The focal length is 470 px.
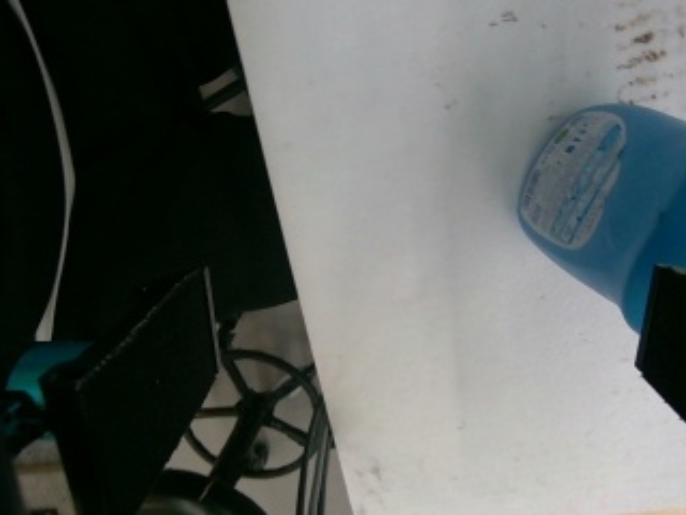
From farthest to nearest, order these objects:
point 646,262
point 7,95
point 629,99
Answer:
point 7,95, point 629,99, point 646,262

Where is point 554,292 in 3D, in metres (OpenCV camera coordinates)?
(0.146, 0.024, 0.311)

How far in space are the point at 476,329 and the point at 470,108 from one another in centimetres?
15.0

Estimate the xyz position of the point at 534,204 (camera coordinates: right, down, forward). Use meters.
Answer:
(0.108, -0.030, 0.255)

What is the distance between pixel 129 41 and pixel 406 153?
227 millimetres

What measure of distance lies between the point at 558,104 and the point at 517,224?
7.8 centimetres

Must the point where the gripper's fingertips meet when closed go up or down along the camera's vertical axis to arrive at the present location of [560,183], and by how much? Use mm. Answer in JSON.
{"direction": "up", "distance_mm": 44}

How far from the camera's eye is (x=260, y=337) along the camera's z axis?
112.9cm

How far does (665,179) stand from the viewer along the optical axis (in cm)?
14.7

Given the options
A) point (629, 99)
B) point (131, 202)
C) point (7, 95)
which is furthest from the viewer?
point (131, 202)

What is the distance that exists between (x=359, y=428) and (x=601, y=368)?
185 mm

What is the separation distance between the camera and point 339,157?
11.86 inches

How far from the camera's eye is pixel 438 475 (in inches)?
14.37

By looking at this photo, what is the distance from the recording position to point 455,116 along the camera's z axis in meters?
0.28

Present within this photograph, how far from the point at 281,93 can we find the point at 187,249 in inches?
6.16

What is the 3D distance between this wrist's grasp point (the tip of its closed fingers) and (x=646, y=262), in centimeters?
8.7

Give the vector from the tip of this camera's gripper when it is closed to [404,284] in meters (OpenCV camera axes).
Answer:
(0.026, 0.012, 0.210)

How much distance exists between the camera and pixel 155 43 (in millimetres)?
361

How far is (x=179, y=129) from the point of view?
0.38 meters

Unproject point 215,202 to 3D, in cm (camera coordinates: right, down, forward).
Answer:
(-10.2, -4.4, 38.3)

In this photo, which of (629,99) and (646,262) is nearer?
(646,262)

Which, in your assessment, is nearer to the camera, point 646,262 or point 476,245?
point 646,262

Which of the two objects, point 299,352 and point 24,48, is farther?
point 299,352

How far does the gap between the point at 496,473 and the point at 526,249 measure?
18.3 centimetres

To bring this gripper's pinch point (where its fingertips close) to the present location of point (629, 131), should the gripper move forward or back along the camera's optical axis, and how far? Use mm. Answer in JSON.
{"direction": "forward", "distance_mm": 82}

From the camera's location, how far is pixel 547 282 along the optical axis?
1.013 ft

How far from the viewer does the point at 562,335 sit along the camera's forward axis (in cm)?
31.9
